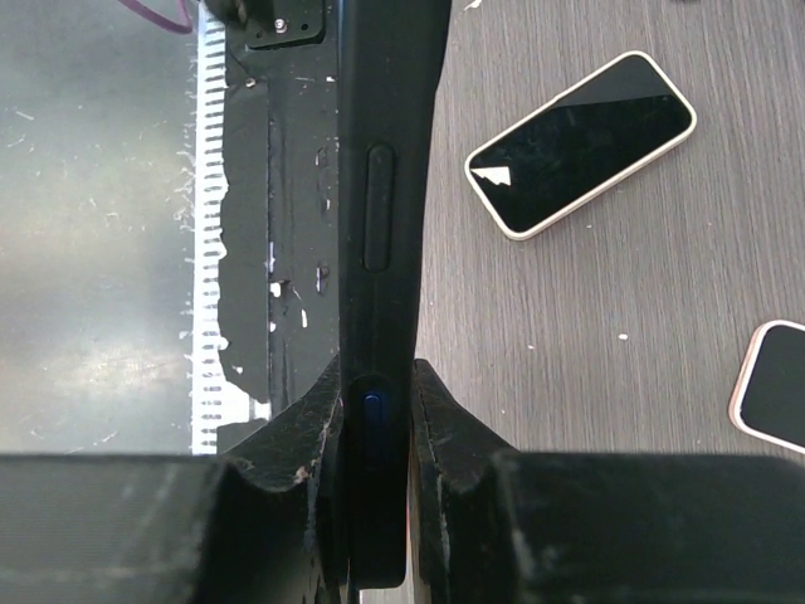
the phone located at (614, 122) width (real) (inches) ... 3.0
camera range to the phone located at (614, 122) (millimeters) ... 380
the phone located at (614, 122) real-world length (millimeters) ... 152
